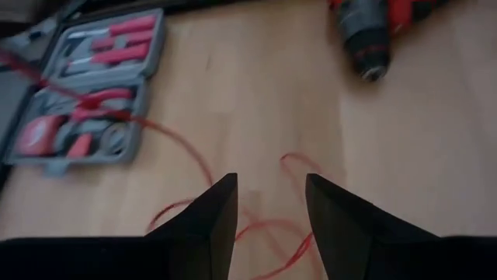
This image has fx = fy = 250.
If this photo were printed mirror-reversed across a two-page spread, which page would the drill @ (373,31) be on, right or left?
Left.
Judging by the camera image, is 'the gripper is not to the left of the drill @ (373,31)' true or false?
False.
